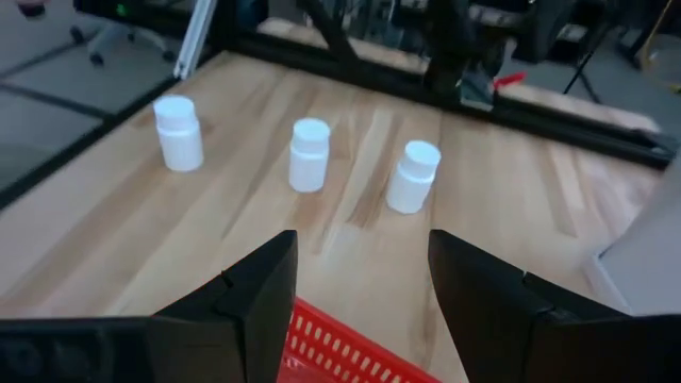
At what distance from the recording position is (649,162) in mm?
508

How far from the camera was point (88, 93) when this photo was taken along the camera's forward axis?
197.3 cm

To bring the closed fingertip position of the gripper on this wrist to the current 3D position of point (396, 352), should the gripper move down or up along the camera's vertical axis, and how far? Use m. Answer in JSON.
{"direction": "down", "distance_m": 0.105}

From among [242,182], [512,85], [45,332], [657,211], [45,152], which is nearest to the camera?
[45,332]

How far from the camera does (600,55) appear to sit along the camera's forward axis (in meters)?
3.213

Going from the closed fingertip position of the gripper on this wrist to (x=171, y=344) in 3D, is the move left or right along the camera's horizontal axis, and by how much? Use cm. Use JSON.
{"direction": "left", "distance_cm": 2.8}

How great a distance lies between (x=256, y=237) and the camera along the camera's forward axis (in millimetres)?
320

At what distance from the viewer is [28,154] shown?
1.576 meters

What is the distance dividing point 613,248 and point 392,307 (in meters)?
0.215

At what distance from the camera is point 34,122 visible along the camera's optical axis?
68.24 inches

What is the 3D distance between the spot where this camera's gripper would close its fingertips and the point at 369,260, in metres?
0.218

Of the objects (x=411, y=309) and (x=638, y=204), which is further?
(x=638, y=204)

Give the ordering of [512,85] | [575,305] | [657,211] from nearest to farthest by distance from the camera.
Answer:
[575,305], [657,211], [512,85]

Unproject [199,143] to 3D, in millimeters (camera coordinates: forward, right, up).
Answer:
(360, -144, 49)

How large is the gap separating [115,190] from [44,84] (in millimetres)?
2279

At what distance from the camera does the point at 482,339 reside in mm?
77

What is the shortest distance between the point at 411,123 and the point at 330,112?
0.118 meters

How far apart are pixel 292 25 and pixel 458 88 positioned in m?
0.354

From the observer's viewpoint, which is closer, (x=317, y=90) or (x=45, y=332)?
(x=45, y=332)

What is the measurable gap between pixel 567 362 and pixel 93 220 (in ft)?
1.174

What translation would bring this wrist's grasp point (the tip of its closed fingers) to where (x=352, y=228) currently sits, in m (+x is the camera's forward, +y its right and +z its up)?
(0.237, 0.004, -0.020)

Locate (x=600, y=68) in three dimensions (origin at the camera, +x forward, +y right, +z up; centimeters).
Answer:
(302.6, 231.1, 106.7)

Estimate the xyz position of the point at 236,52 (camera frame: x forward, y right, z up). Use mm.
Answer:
(584, -171, 231)

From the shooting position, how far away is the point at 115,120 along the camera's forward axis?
1.348 feet

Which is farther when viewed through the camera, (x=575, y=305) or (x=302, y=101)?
(x=302, y=101)

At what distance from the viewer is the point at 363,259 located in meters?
0.321

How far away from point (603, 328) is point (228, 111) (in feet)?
1.526
